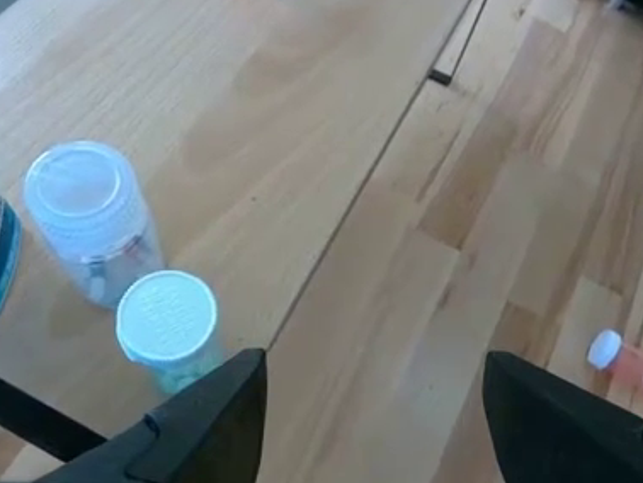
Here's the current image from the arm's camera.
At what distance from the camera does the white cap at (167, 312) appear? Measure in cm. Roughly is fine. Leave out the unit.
15
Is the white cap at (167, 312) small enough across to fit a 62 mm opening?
yep
